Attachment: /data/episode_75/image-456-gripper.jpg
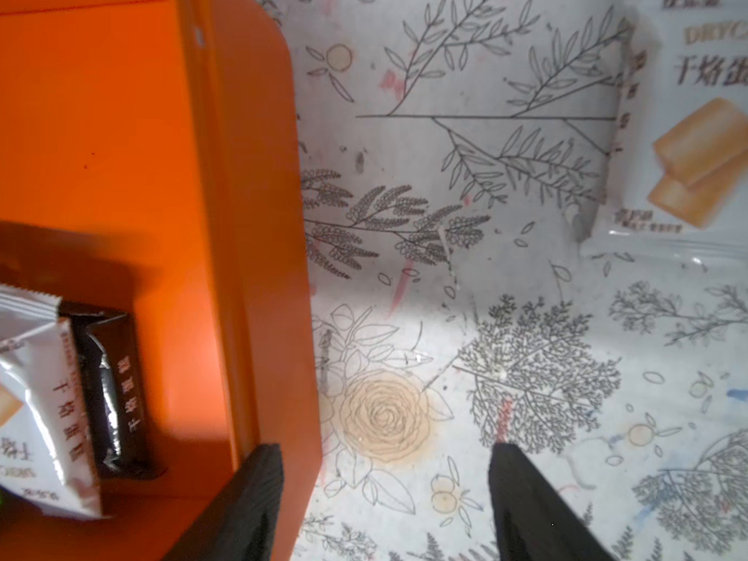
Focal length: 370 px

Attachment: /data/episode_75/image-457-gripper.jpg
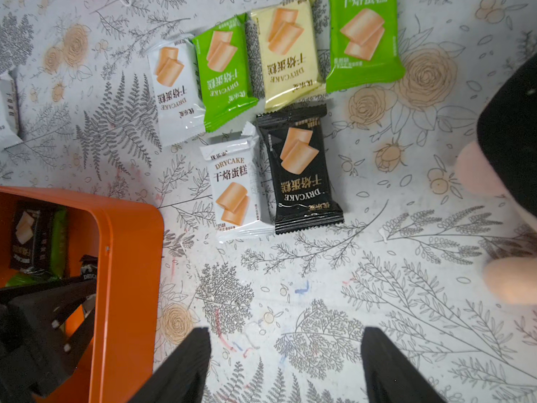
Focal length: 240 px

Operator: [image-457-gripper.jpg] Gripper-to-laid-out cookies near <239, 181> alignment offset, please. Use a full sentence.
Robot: The end effector points straight at the laid-out cookies near <239, 181> after shifting 0.039 m to the left and 0.015 m up.
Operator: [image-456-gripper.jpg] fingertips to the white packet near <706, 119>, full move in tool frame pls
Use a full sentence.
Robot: For the jaws to reach the white packet near <706, 119>, they need to travel 0.089 m to the right, 0.073 m up and 0.046 m forward.
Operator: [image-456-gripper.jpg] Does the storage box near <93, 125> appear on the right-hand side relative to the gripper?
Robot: No.
